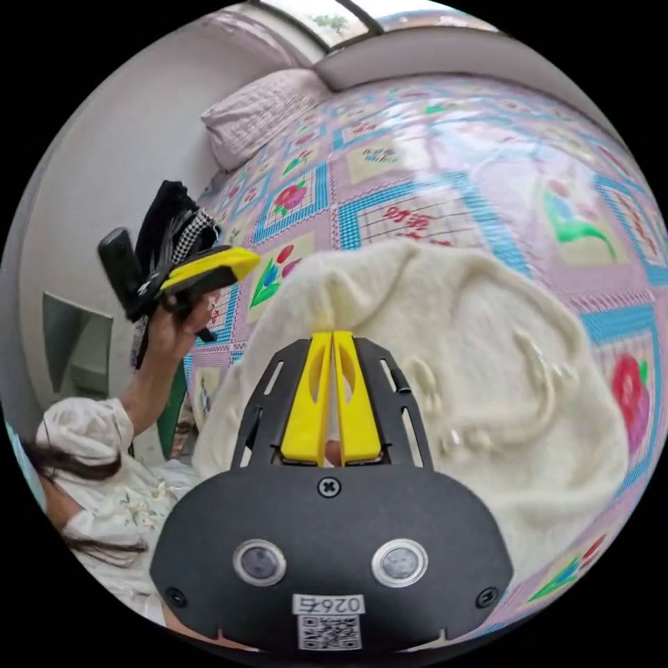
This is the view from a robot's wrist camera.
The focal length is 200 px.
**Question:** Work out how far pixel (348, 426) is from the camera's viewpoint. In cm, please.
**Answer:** 6.8

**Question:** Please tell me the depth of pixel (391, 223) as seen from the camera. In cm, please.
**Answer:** 24.7

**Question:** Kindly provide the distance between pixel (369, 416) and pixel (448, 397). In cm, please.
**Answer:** 11.0

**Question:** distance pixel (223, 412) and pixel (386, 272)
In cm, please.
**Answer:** 32.9

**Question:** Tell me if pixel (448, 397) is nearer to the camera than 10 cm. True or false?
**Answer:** False.

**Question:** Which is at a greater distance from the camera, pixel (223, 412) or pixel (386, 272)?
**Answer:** pixel (223, 412)

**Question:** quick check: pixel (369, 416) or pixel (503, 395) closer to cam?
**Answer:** pixel (369, 416)

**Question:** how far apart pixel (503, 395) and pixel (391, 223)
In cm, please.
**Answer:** 25.4

